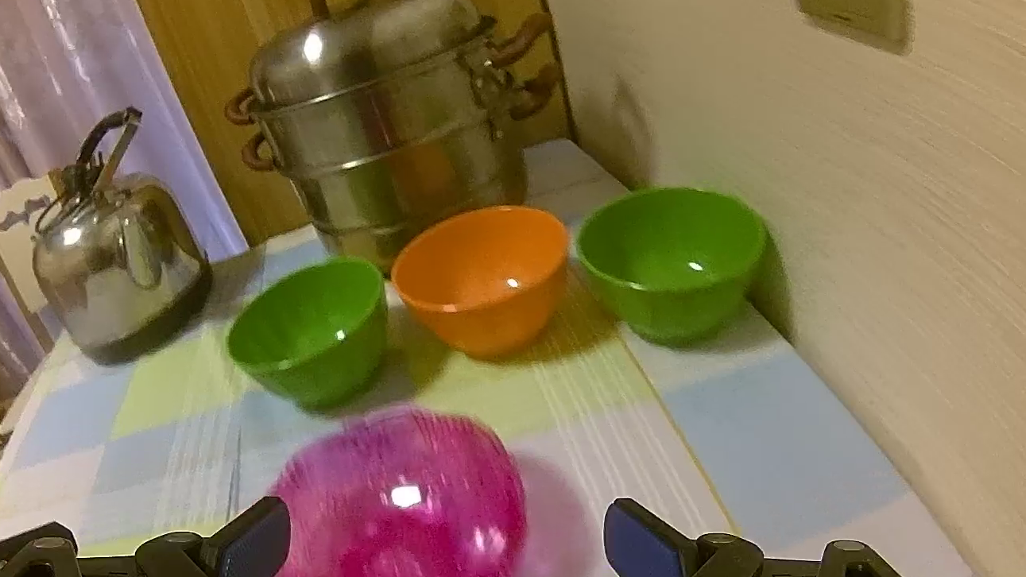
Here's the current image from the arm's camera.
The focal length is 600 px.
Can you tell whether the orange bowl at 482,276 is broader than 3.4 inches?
yep
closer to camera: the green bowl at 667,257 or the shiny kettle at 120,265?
the green bowl
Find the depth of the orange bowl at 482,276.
53.7 centimetres
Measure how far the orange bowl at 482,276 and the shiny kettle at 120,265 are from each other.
42.8 centimetres
